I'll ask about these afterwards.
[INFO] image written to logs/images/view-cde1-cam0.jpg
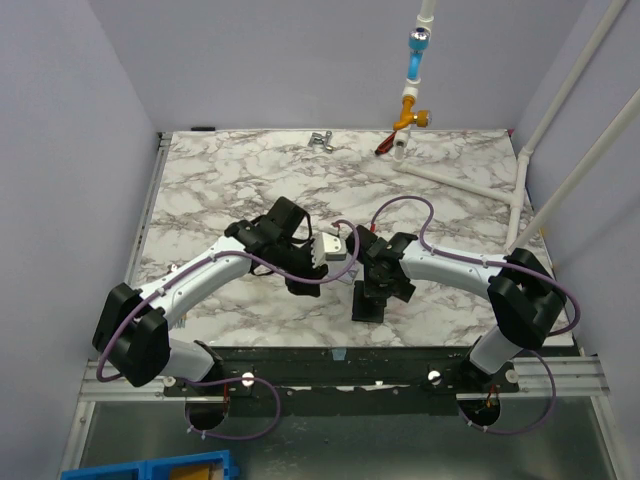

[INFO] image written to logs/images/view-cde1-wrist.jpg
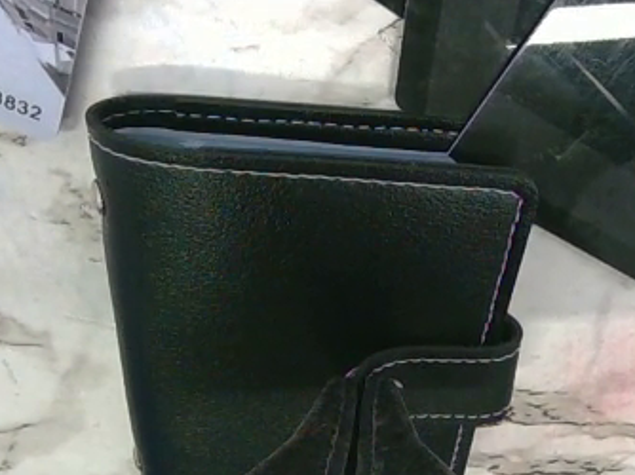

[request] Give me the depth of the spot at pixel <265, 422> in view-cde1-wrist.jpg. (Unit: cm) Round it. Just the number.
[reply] 16
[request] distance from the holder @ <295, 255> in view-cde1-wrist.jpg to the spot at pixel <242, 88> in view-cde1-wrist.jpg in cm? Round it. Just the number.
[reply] 3
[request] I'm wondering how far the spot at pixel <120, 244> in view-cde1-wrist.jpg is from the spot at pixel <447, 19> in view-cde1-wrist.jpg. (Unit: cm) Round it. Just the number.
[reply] 7
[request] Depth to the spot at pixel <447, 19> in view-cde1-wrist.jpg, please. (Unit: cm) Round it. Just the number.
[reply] 13
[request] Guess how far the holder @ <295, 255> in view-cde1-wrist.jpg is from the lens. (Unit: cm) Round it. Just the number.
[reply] 14
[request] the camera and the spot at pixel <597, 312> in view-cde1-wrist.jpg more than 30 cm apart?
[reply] No.
